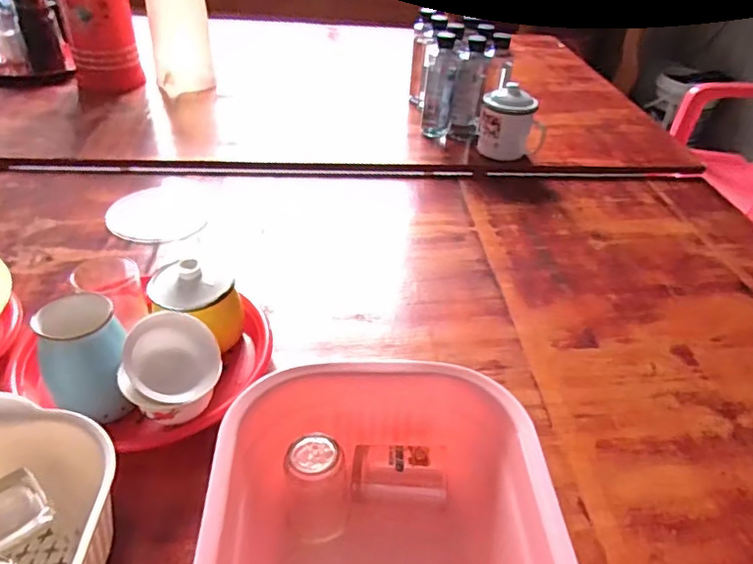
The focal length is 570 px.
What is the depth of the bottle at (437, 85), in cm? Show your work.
Edge pixels: (447, 31), (433, 139)
Physical span ≈ 20.2 cm
Span in the image = √((447 − 433)² + (139 − 31)²) = 109 px
Depth = focal length × physical span ÷ span in the image = 570 × 20.2 ÷ 109 = 105.6 cm
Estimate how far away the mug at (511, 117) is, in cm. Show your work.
Edge pixels: (511, 82), (511, 162)
Physical span ≈ 14.1 cm
Span in the image = 162 − 82 = 80 px
Depth = focal length × physical span ÷ span in the image = 570 × 14.1 ÷ 80 = 100.5 cm
